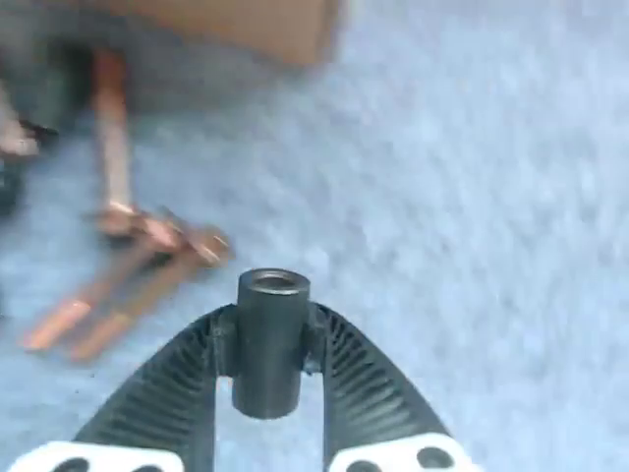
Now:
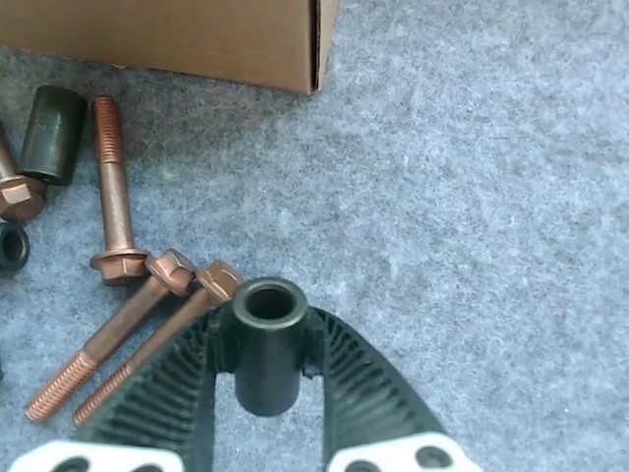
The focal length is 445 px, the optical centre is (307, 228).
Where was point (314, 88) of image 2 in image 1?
[320, 58]
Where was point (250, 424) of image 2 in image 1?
hidden
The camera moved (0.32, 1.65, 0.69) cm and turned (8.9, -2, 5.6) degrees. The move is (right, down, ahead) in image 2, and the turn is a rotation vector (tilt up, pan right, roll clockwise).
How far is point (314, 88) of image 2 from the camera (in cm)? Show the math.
Match in image 1: (320, 58)
Lens distortion: small
Without the rotation = (320, 58) rotated by (-8.9, 2, -5.6) degrees = (322, 132)
Shift in y = 132 − 88 = 44 px
Pixels from centre = 132 − 228 = -96 px
Depth = (focal length × move down − pixels from centre × move ahead) ÷ shift = (445 × 1.65 − (-96) × 0.69) ÷ 44 = (734.25 − (-66.24)) ÷ 44 = 800.49 ÷ 44 = 18.2 cm
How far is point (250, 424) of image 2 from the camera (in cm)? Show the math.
Match in image 1: hidden, so can't triangulate
Depth by eye ≈ 15.6 cm
